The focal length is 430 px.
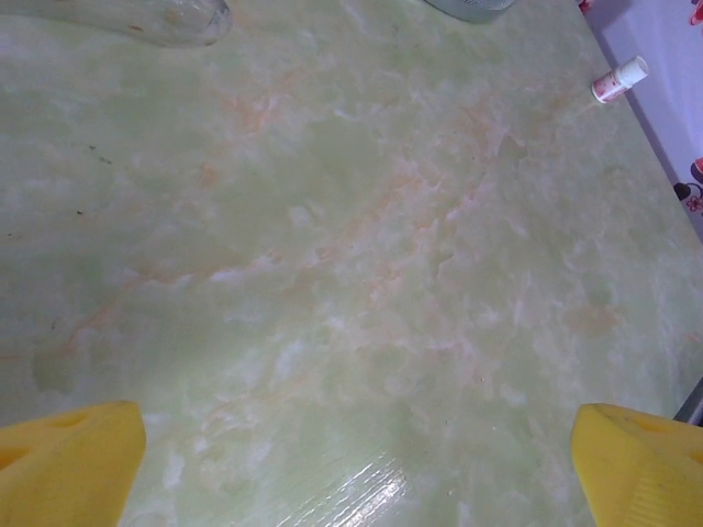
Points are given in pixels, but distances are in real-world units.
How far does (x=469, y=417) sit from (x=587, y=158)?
323mm

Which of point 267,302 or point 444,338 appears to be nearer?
point 267,302

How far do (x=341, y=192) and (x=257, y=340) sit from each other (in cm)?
10.9

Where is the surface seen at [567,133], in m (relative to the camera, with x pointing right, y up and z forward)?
(0.224, 0.135, 0.445)

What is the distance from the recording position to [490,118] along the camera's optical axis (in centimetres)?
38.5

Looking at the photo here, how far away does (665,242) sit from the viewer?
0.484m

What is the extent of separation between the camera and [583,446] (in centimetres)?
8.8

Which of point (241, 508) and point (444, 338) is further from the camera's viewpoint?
point (444, 338)

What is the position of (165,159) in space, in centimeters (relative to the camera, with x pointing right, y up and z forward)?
(-9.8, 5.4, 22.6)

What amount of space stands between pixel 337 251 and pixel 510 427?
0.167m

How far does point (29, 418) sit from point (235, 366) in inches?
3.29

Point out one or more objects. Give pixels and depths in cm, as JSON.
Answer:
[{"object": "bench", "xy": [352, 275], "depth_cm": 26.3}]

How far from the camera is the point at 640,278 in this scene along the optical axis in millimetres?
433

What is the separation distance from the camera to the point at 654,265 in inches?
17.95

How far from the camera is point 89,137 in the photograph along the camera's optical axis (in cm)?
21.0

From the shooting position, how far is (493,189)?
356 millimetres

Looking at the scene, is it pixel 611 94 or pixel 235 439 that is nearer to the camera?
pixel 235 439

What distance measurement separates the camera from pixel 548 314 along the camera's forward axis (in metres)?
0.344
